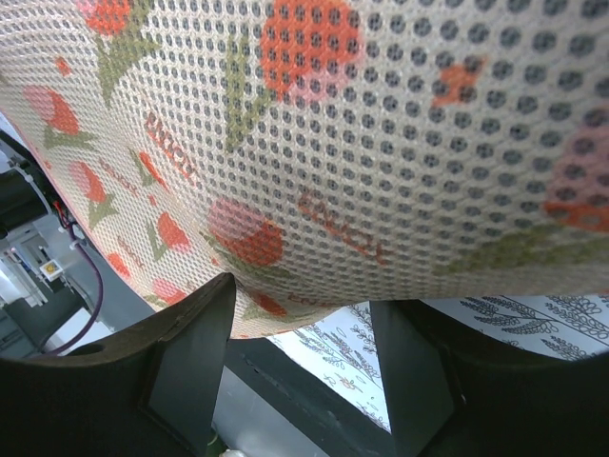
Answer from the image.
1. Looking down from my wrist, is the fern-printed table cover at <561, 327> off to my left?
No
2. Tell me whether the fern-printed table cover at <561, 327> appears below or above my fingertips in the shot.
Below
